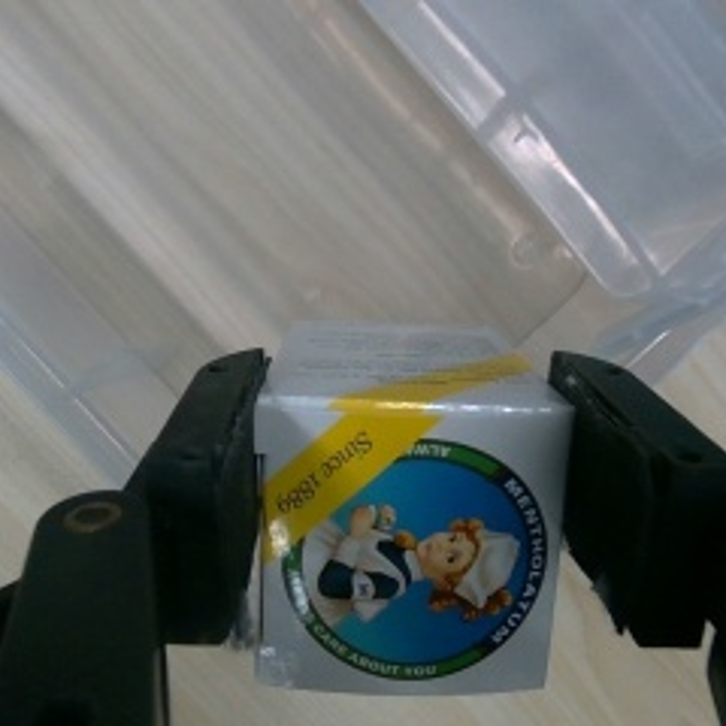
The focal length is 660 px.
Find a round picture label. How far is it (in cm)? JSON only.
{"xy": [415, 573], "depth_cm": 8.5}
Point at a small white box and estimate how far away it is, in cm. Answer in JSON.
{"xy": [415, 421], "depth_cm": 8.2}
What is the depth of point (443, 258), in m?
0.269
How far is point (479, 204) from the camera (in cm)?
27.0
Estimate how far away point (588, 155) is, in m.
0.273
